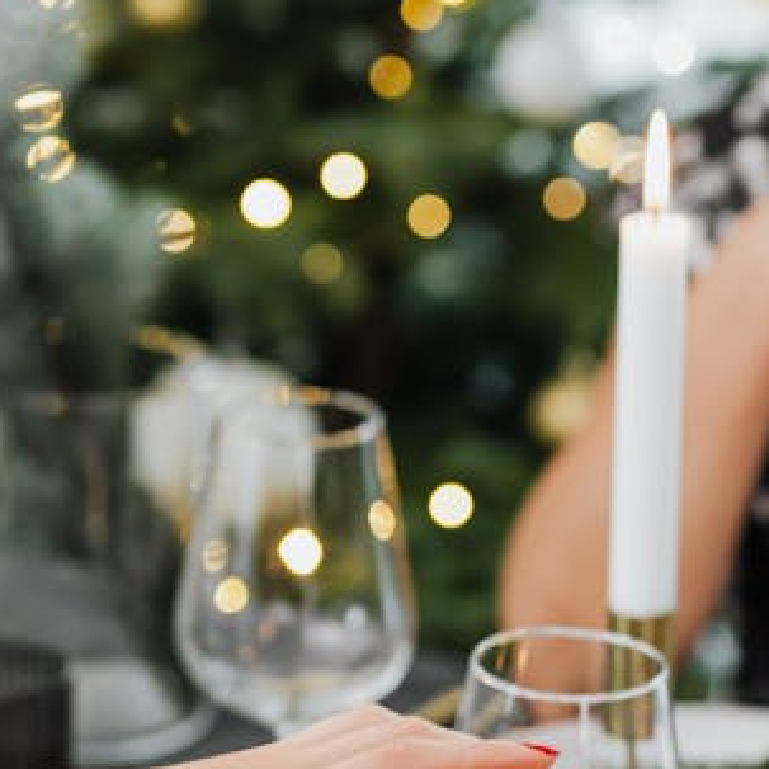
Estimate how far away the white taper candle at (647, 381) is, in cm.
114.4
